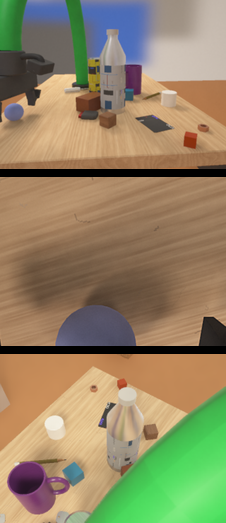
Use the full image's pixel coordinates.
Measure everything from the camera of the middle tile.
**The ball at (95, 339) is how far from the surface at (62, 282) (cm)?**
approximately 4.3 cm

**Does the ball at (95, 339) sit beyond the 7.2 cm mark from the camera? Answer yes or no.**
yes

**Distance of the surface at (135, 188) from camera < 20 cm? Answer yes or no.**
yes

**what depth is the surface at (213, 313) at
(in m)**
approximately 0.145 m

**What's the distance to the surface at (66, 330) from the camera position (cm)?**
approximately 11.1 cm

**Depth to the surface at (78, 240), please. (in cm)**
approximately 12.5 cm

